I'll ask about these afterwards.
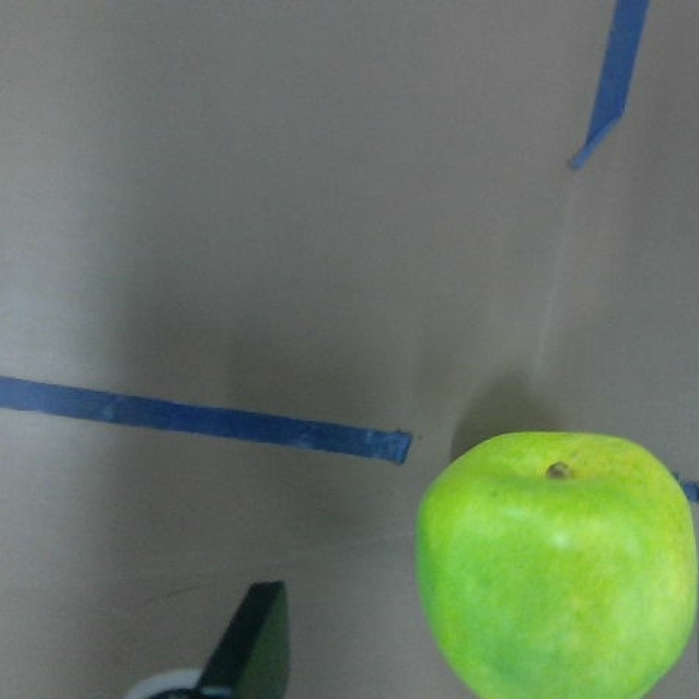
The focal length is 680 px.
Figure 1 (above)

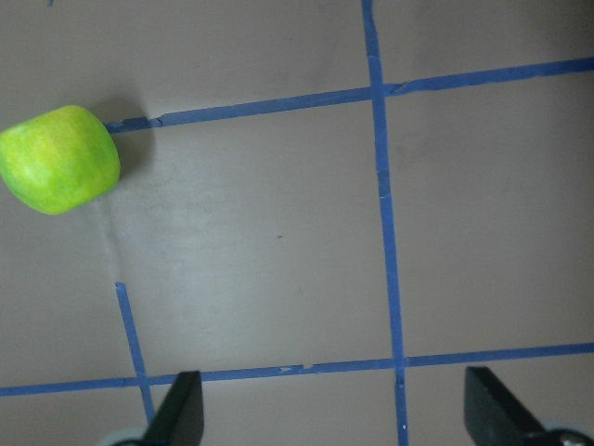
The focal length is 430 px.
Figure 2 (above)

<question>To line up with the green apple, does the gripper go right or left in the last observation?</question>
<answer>Left.</answer>
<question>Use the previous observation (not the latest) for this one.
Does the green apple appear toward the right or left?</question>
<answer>Right.</answer>
